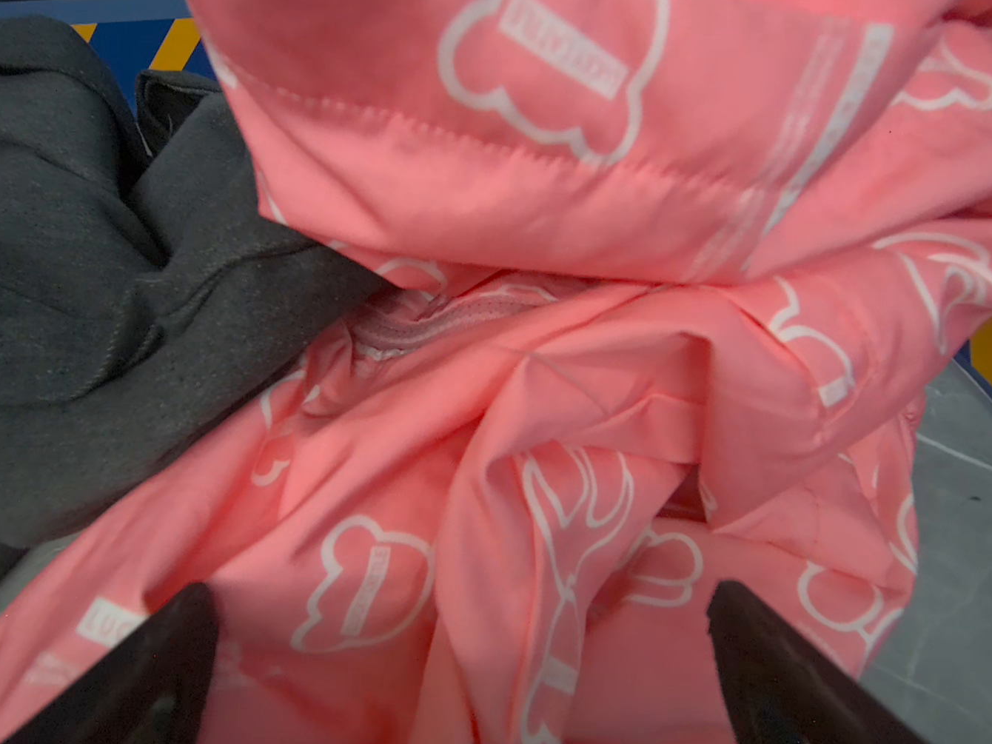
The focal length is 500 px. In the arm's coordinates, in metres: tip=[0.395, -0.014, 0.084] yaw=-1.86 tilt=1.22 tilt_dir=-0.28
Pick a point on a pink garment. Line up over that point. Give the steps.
Pink garment: pixel (717, 106)
Going straight down, the gripper lands at: (456, 607)
Offset right in the picture ≈ 0.040 m
Offset up in the picture ≈ 0.045 m
Picture right, in the arm's axes = (cos(yaw), sin(yaw)) = (cos(-1.86), sin(-1.86)) = (-0.285, -0.958)
Picture up, in the arm's axes = (-sin(yaw), cos(yaw)) = (0.958, -0.285)
Move = offset right · picture right + offset up · picture up = 0.040 · (-0.285, -0.958) + 0.045 · (0.958, -0.285) = (0.032, -0.051) m
Target = tip + move = (0.395, -0.014) + (0.032, -0.051) = (0.427, -0.065) m
Distance to move = √(0.032² + (-0.051)²) = 0.060 m
Lined up to begin with (within 0.02 m)? 0.060 ≥ 0.02, so no
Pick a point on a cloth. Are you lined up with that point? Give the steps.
Cloth: pixel (81, 297)
Going straight down, the gripper lands at: (456, 607)
Offset right in the picture ≈ -0.115 m
Offset up in the picture ≈ 0.083 m
Picture right, in the arm's axes = (cos(yaw), sin(yaw)) = (cos(-1.86), sin(-1.86)) = (-0.285, -0.958)
Picture up, in the arm's axes = (-sin(yaw), cos(yaw)) = (0.958, -0.285)
Move = offset right · picture right + offset up · picture up = -0.115 · (-0.285, -0.958) + 0.083 · (0.958, -0.285) = (0.112, 0.087) m
Target = tip + move = (0.395, -0.014) + (0.112, 0.087) = (0.507, 0.073) m
Distance to move = √(0.112² + 0.087²) = 0.142 m
Lined up (within 0.02 m)? 0.142 ≥ 0.02, so no
